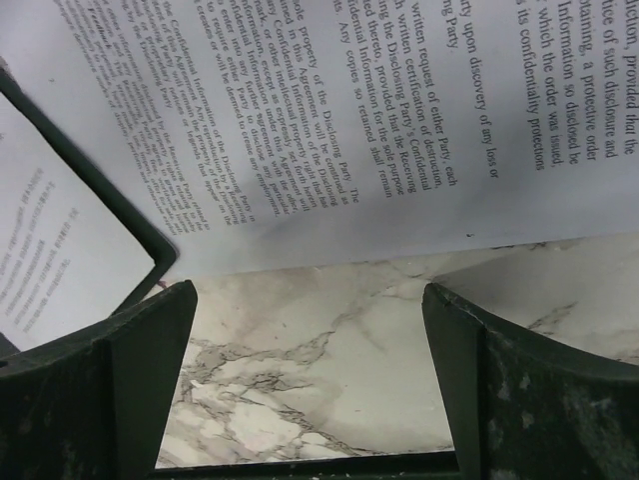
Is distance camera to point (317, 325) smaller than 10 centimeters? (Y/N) N
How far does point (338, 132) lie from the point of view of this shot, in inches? 5
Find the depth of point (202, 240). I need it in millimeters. 182
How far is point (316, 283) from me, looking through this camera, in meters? 0.17
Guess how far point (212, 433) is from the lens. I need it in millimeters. 267
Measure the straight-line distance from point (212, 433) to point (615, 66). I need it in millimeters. 287
